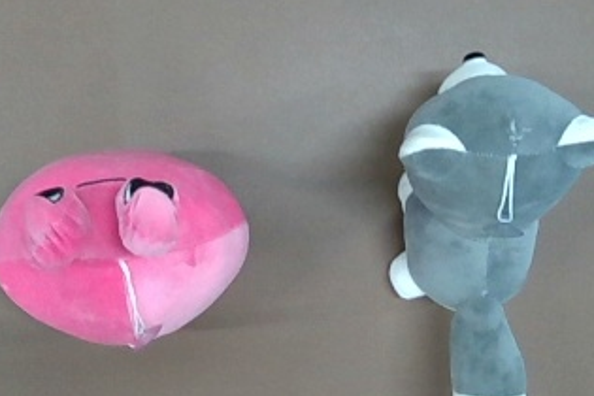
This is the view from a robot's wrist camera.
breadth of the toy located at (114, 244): 16.4 cm
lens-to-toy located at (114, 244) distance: 46.9 cm
